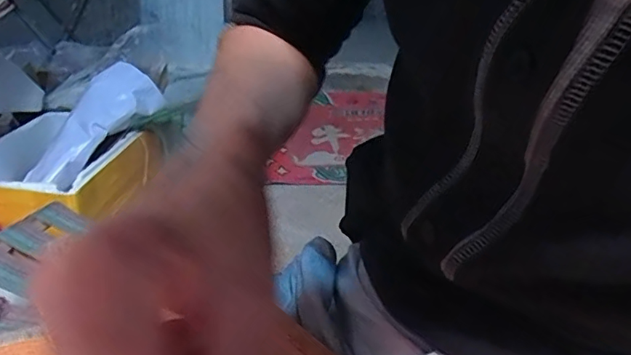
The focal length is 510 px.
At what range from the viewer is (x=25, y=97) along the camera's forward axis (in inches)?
52.42

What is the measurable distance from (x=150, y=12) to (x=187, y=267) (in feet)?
8.378

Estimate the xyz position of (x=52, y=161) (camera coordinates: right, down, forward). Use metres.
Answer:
(-0.571, -0.036, 1.110)

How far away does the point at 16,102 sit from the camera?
50.96 inches

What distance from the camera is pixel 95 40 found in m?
2.500

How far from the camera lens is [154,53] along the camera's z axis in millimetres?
1596

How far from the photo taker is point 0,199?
0.977 m

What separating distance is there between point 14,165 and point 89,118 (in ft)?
0.609

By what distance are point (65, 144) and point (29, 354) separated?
0.915 m

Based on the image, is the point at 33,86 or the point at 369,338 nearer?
the point at 369,338

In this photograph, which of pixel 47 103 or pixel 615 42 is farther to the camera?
pixel 47 103

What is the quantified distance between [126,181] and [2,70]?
44.5 cm

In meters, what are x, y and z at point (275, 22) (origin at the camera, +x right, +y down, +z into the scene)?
(-0.026, -0.101, 0.333)

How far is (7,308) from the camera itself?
598 millimetres

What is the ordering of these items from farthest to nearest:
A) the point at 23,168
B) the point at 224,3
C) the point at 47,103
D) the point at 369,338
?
1. the point at 224,3
2. the point at 47,103
3. the point at 23,168
4. the point at 369,338

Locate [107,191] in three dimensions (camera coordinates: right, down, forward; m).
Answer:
(-0.430, 0.029, 1.058)

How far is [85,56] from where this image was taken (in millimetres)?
1636

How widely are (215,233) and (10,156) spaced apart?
3.753 ft

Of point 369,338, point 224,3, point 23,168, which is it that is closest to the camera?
point 369,338

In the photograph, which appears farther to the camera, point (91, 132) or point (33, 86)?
point (33, 86)

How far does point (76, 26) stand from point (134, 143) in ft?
5.010

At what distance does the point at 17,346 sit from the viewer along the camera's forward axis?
1.050 feet

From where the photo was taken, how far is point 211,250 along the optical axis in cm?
16.0
